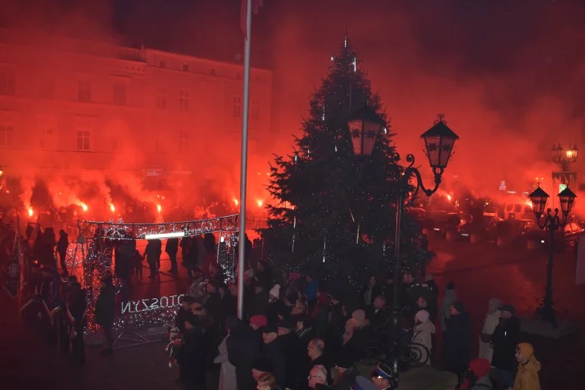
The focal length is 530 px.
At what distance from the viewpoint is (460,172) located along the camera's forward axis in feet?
141

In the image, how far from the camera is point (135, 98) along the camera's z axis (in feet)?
128

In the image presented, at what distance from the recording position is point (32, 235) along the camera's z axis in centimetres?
1574

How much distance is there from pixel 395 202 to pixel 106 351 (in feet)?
22.2

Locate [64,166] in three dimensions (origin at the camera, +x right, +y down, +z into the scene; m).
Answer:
(-15.17, -1.93, 35.83)

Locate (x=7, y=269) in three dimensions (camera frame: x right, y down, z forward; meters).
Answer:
(-7.34, 1.91, 13.98)

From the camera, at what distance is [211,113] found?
4200cm

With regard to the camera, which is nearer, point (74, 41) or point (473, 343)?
point (473, 343)

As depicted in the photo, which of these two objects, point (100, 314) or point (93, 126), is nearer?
point (100, 314)

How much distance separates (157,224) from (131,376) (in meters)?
3.48

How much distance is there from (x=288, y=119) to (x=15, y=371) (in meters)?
37.2

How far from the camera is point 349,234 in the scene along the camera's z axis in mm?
11396

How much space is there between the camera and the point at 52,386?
768cm

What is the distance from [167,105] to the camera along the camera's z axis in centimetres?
4045

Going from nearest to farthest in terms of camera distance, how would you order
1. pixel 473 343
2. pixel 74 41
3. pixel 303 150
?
pixel 473 343, pixel 303 150, pixel 74 41

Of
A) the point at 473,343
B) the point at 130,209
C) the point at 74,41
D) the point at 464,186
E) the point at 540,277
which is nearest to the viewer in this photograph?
the point at 473,343

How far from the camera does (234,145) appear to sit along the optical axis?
4212cm

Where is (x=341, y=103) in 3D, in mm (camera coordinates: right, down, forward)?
(1148, -2118, 12215)

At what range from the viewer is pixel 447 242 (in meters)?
25.9

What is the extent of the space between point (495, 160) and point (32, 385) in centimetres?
3843

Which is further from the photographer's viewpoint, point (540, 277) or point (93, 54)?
point (93, 54)

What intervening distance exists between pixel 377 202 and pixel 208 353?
19.5 ft

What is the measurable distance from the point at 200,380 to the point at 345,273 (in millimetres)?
5167
